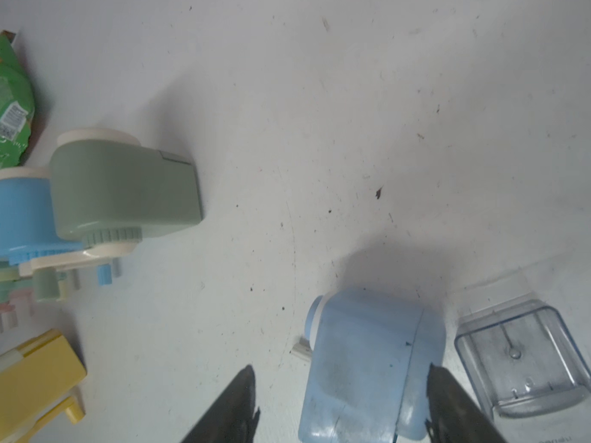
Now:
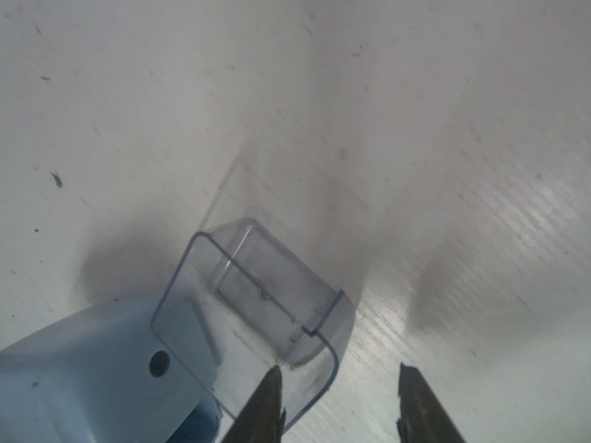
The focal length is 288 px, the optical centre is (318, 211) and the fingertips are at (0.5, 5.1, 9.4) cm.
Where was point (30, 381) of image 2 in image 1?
[402, 340]
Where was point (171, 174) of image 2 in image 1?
[483, 239]
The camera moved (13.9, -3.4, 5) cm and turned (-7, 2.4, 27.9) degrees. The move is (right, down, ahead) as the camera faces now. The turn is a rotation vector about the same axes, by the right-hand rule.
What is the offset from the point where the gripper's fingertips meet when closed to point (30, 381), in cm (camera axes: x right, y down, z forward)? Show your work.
Same point in image 1: (402, 340)
Lens distortion: small
Without the rotation = (402, 340) rotated by (7, -2.4, -27.9) degrees = (426, 252)
Parallax in x = 426 - 30 = 396 px
Pixels from centre = 426 - 318 = 108 px
Depth = (focal length × move right - pixels from centre × move ahead) / parallax = (288 × 13.9 - 108 × 5) / 396 = (4003.2 - 540) / 396 = 3463.2 / 396 = 8.7 cm
Right of the camera ≈ -8.8 cm
Down from the camera ≈ 4.8 cm
Offset = (right, down, depth) - fingertips = (-8.8, 4.8, 8.7) - (0.5, 5.1, 9.4) = (-9.3, -0.3, -0.7) cm
Is that point where the fingertips would close? no
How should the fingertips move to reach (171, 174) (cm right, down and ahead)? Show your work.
Same point in image 1: (483, 239)
Lens distortion: small
Without the rotation = (483, 239) rotated by (7, -2.4, -27.9) degrees = (455, 128)
Parallax in x = 455 - 171 = 284 px
Pixels from centre = 455 - 318 = 137 px
Depth = (focal length × move right - pixels from centre × move ahead) / parallax = (288 × 13.9 - 137 × 5) / 284 = (4003.2 - 685) / 284 = 3318.2 / 284 = 11.7 cm
Right of the camera = (x - centre x) × depth / focal length = (171 - 318) × 11.7 / 288 = -6.0 cm
Down from the camera = (y - centre y) × depth / focal length = (174 - 211) × 11.7 / 288 = -1.5 cm
Offset = (right, down, depth) - fingertips = (-6.0, -1.5, 11.7) - (0.5, 5.1, 9.4) = (-6.5, -6.6, 2.3) cm
Is that point where the fingertips would close? no
